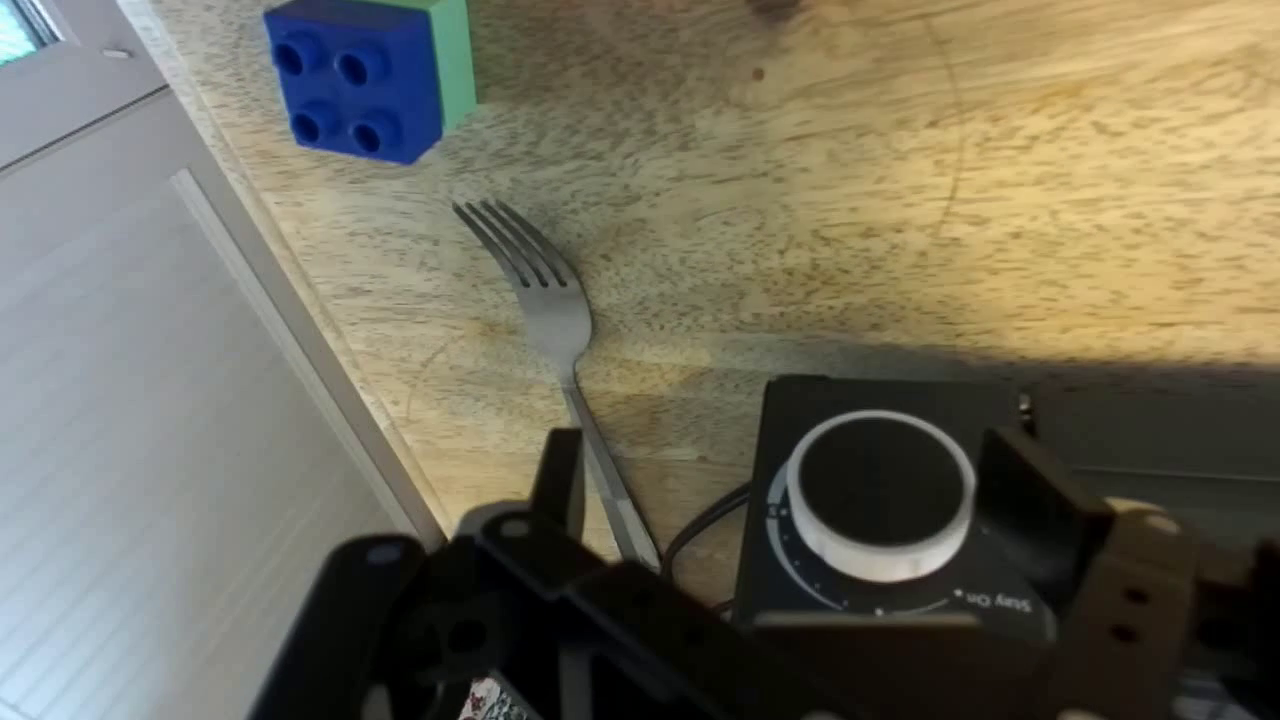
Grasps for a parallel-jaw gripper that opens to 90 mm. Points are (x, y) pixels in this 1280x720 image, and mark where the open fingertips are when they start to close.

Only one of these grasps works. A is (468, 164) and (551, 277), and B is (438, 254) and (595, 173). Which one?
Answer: B

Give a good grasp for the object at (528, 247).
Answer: [[457, 237], [570, 207]]

